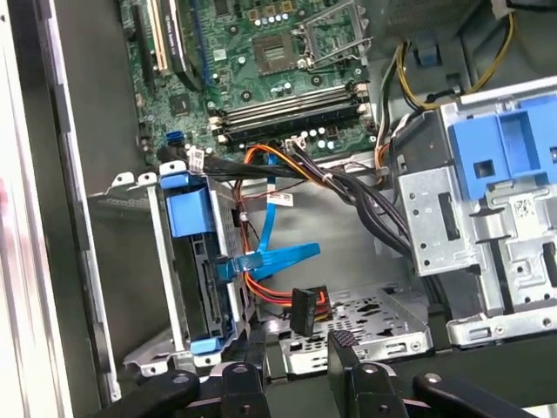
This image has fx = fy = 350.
Is the spot at pixel (99, 301) nearer to the point the photo was taken from than the spot at pixel (121, 67)? Answer yes or no.
Answer: Yes
Is the spot at pixel (343, 237) nearer to the point the photo was taken from than the disk at pixel (189, 213)? Answer yes or no.
Answer: No
Is the spot at pixel (177, 340) nearer to the point the photo was taken from than the spot at pixel (408, 25)? Answer yes or no.
Answer: Yes
Is the spot at pixel (337, 286) nearer to the point the photo was taken from than the spot at pixel (429, 147)? Answer yes or no.
Answer: No
